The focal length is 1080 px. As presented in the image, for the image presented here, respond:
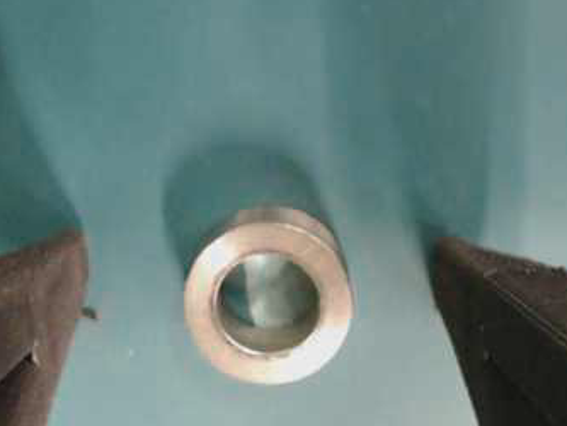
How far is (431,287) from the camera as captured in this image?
6.32 inches

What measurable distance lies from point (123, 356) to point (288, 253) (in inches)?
1.33

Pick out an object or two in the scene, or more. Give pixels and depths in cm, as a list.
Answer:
- washer (266, 295): 16.2 cm

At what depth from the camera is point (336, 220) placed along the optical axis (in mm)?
160

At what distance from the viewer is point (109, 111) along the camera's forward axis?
156 millimetres

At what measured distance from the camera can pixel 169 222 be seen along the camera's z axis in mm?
160

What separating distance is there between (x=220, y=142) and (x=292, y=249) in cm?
2.0

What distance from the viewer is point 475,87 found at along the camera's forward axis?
0.155 m

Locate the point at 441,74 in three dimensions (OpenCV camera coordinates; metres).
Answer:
(0.023, -0.020, 0.154)

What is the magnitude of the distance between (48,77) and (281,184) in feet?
0.121

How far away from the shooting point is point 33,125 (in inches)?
6.18

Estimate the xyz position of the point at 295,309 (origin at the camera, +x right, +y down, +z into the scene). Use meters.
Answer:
(0.002, 0.014, 0.163)

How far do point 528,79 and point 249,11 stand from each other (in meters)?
0.041

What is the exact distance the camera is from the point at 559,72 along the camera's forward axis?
15.4cm

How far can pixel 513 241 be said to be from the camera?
160mm
